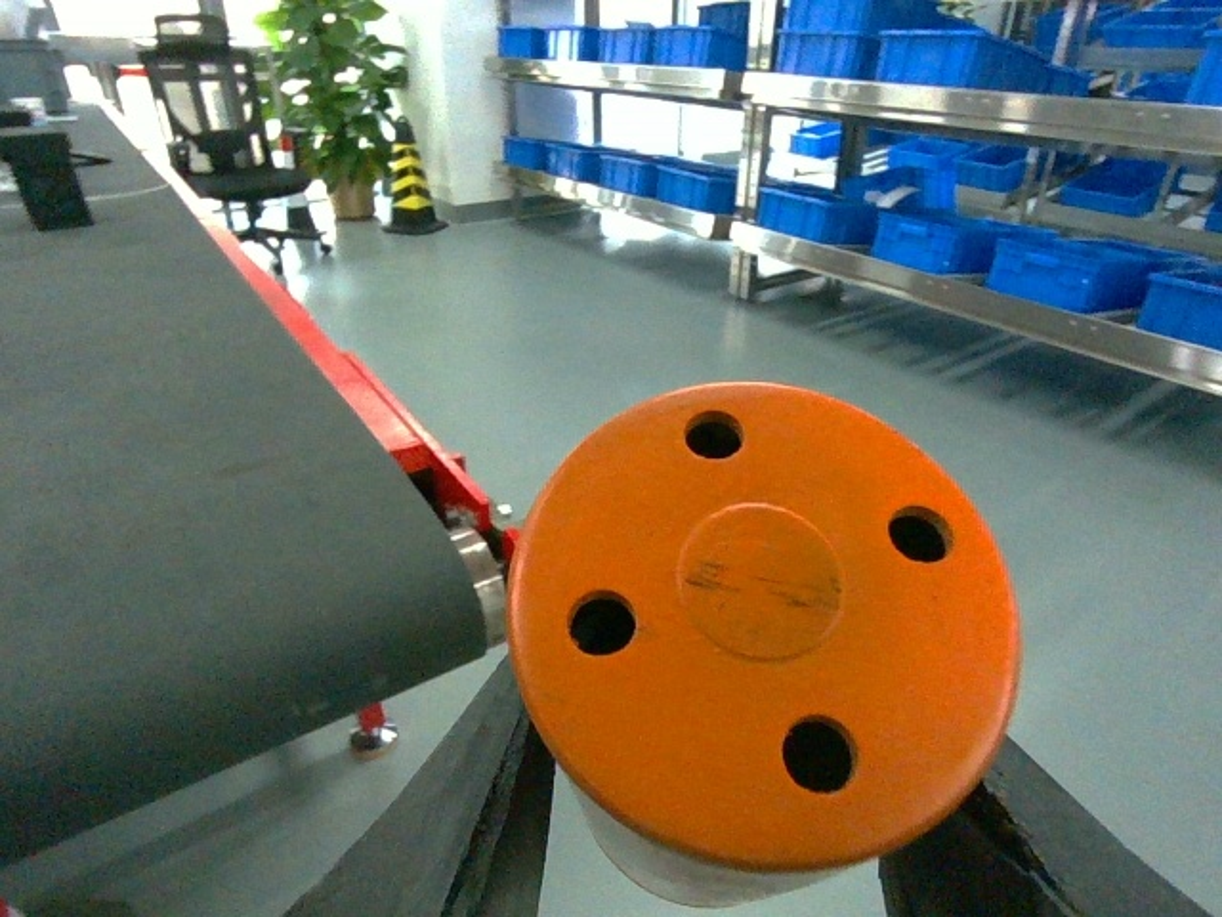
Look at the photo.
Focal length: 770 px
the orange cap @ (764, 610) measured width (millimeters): 43
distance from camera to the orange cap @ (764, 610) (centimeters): 6.5
